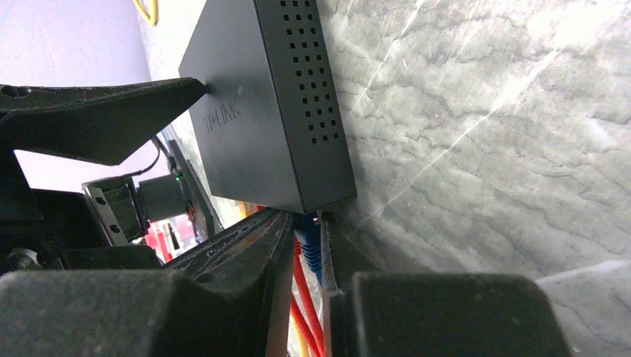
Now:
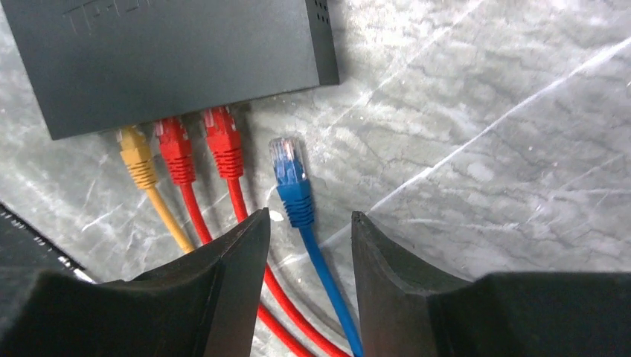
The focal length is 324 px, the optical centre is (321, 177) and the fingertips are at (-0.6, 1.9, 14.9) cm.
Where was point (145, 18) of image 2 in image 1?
[228, 130]
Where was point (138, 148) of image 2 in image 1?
[245, 212]
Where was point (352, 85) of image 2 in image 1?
[367, 194]
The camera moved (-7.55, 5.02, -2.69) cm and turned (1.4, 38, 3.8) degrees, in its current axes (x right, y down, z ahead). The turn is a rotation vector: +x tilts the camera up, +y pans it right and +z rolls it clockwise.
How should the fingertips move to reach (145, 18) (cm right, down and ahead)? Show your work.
Same point in image 1: (228, 130)
Lens distortion: small
With the camera's turn undone = (228, 130) rotated by (-1.4, -38, -3.8) degrees = (-130, 132)
Parallax in x = -130 - 145 = -275 px
Pixels from centre = -130 - 321 = -451 px
Depth = (focal length × move right - pixels from centre × move ahead) / parallax = (324 × (-7.55) - (-451) × (-2.69)) / (-275) = (-2446.2 - 1213.19) / (-275) = -3659.39 / (-275) = 13.3 cm
Right of the camera = (x - centre x) × depth / focal length = (145 - 321) × 13.3 / 324 = -7.2 cm
Down from the camera = (y - centre y) × depth / focal length = (18 - 177) × 13.3 / 324 = -6.5 cm
Offset = (right, down, depth) - fingertips = (-7.2, -6.5, 13.3) - (-0.6, 1.9, 14.9) = (-6.6, -8.4, -1.6) cm
Would closing now pinch that exact spot? no
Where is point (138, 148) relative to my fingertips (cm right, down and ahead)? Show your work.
Same point in image 1: (245, 212)
Lens distortion: small
With the camera's turn undone = (245, 212) rotated by (-1.4, -38, -3.8) degrees = (-78, 260)
Parallax in x = -78 - 138 = -216 px
Pixels from centre = -78 - 321 = -399 px
Depth = (focal length × move right - pixels from centre × move ahead) / parallax = (324 × (-7.55) - (-399) × (-2.69)) / (-216) = (-2446.2 - 1073.31) / (-216) = -3519.51 / (-216) = 16.3 cm
Right of the camera = (x - centre x) × depth / focal length = (138 - 321) × 16.3 / 324 = -9.2 cm
Down from the camera = (y - centre y) × depth / focal length = (148 - 177) × 16.3 / 324 = -1.5 cm
Offset = (right, down, depth) - fingertips = (-9.2, -1.5, 16.3) - (-0.6, 1.9, 14.9) = (-8.6, -3.4, 1.4) cm
Would closing now pinch that exact spot? no
